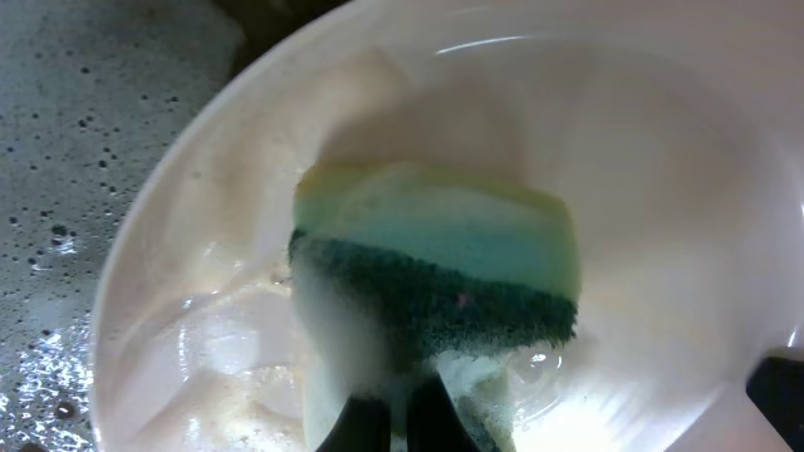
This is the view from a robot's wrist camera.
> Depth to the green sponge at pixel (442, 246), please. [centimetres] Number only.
8.3
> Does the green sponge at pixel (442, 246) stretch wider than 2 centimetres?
yes
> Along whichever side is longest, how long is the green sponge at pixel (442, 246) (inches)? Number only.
2.6
